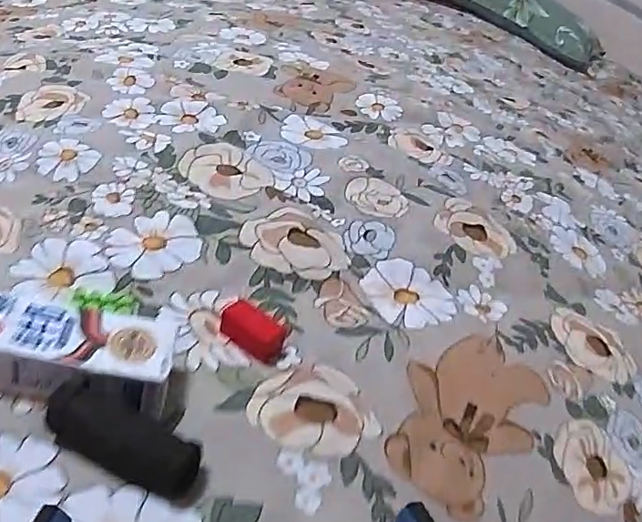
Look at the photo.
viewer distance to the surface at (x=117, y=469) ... 26 centimetres
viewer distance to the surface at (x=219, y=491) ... 27 centimetres
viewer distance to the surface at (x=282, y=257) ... 44 centimetres
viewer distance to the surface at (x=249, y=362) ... 35 centimetres
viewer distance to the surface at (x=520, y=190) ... 66 centimetres
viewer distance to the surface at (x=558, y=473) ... 34 centimetres
